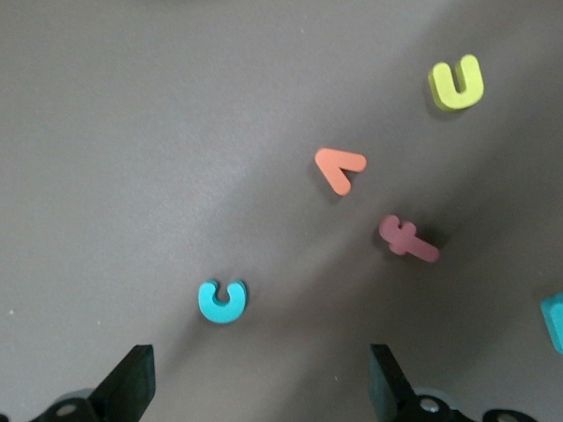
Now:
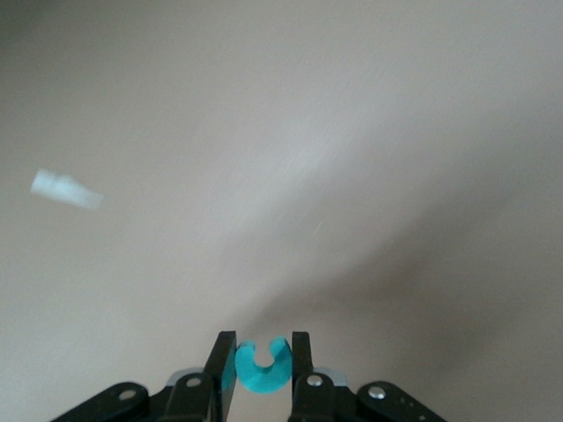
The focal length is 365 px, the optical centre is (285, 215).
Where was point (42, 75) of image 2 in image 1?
out of view
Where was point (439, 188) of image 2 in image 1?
[145, 244]
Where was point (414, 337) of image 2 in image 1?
[149, 416]
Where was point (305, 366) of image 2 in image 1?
on the gripper
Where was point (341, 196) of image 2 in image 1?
[37, 266]
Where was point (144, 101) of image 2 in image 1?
out of view
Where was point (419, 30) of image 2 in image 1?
[93, 64]
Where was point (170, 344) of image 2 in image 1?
out of view
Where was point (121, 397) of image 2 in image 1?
on the gripper
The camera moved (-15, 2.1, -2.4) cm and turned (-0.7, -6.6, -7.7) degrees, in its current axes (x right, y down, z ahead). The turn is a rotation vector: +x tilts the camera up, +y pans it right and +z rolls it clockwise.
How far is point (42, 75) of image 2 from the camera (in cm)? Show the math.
Match in image 1: out of view, so can't triangulate
Depth by eye ≈ 25.8 cm
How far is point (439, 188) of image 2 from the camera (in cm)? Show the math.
Match in image 1: (145, 244)
Lens distortion: small
With the camera's turn undone = (145, 244) rotated by (0.7, 6.6, 7.7) degrees = (189, 223)
Shift in x = 189 − 439 = -250 px
Pixels from centre = 189 − 285 = -96 px
Depth = (focal length × move right − pixels from centre × move ahead) / shift = (365 × (-15) − (-96) × (-2.4)) / (-250) = (-5475 − 230.4) / (-250) = -5705.4 / (-250) = 22.8 cm
